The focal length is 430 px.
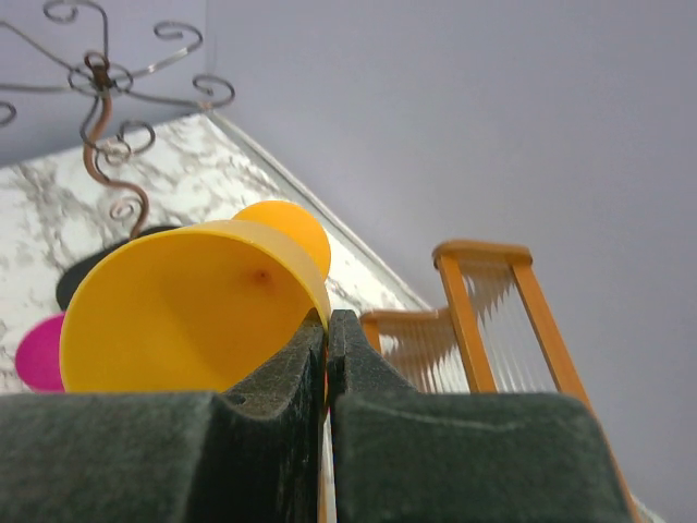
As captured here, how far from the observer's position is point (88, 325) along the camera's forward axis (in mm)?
130

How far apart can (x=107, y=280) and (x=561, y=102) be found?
0.505 m

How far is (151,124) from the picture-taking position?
0.904 metres

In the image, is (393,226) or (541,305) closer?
(541,305)

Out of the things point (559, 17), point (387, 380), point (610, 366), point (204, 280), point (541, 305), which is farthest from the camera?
point (610, 366)

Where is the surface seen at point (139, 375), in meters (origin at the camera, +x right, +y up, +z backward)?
(-0.076, -0.040, -0.153)

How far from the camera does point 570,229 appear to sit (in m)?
0.538

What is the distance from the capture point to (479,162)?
58.4cm

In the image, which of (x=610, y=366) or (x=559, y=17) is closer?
(x=559, y=17)

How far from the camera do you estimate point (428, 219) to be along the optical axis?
69.2 centimetres

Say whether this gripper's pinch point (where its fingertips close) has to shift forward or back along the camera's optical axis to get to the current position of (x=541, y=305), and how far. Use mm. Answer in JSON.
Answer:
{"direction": "forward", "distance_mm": 266}

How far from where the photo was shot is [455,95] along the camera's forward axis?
1.850 feet

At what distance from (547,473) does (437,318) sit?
50.4cm

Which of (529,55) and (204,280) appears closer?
(204,280)

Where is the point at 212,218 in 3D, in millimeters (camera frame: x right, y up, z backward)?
(-244, 80, -760)

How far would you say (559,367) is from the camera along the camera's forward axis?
37.8 cm

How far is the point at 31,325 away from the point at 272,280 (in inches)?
21.54

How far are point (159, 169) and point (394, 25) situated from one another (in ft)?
1.623

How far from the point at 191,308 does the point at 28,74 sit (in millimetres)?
754

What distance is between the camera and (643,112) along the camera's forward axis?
433mm

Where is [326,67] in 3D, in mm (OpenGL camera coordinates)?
(-40, 320, -695)

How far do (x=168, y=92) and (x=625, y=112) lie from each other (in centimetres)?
82.8

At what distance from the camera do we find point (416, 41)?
22.34 inches

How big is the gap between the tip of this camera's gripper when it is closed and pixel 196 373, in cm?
6.6

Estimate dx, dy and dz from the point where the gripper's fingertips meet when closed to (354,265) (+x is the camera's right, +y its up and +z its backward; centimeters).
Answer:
(1.4, 1.5, -62.8)

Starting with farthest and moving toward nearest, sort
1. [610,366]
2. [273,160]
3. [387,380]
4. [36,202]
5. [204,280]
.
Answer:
[273,160] → [36,202] → [610,366] → [204,280] → [387,380]

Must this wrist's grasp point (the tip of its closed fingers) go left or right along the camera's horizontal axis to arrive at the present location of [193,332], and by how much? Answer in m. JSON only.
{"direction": "left", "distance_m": 0.059}
